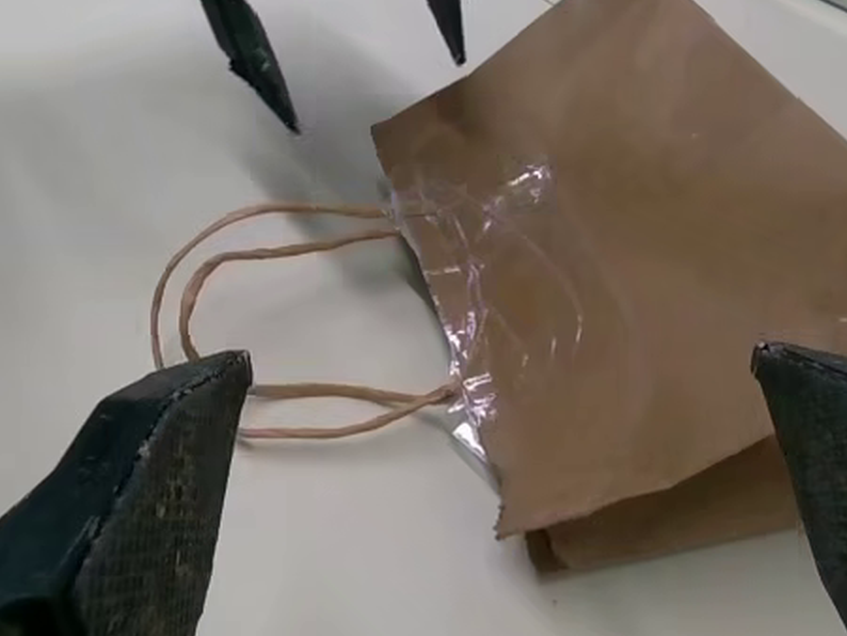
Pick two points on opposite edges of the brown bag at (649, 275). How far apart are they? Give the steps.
True span ≈ 13.2 cm
Edge pixels: (468, 414), (835, 133)
Span in pixels = √((835 - 468)² + (414 - 133)²) = 462 px
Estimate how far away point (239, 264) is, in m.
0.279
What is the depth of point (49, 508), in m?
0.062
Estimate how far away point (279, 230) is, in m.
0.294
